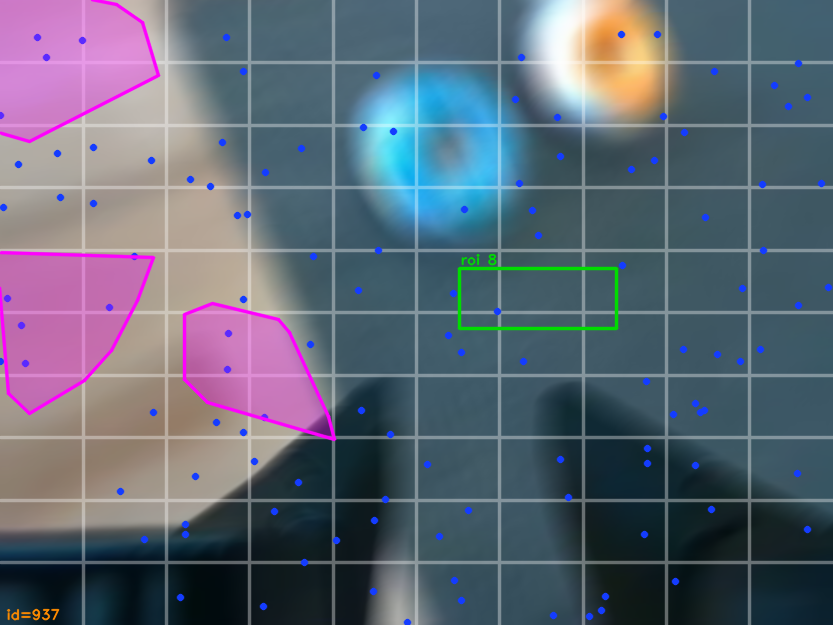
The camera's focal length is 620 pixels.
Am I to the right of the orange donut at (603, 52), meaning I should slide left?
no

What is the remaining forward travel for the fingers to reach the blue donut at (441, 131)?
10.7 centimeters

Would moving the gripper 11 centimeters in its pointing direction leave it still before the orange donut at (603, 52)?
yes

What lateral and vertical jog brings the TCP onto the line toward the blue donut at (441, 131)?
0.5 centimeters left, 4.0 centimeters up

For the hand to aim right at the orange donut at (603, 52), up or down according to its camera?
up

